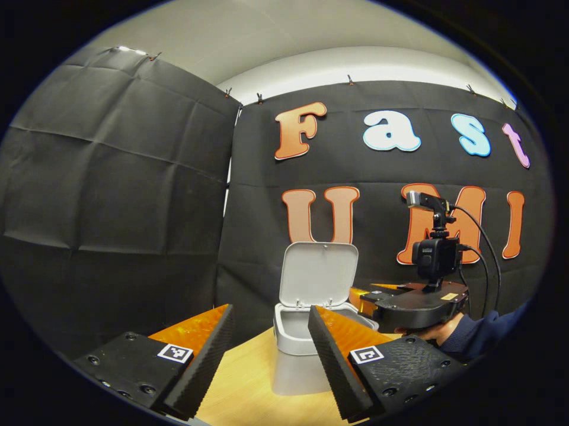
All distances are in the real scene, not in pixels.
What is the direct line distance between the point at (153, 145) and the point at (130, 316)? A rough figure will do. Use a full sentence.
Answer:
The segment joining the point at (153, 145) and the point at (130, 316) has a length of 78 centimeters.
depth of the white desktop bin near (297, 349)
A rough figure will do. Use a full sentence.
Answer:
The white desktop bin near (297, 349) lies at roughly 27 centimeters from the camera.
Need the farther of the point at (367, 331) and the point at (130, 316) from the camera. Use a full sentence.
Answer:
Depth comparison of the point at (367, 331) and the point at (130, 316): the farther is the point at (130, 316).
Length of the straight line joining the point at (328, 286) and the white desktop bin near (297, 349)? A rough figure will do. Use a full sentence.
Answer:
The white desktop bin near (297, 349) lies at a distance from the point at (328, 286) of about 24 centimeters.
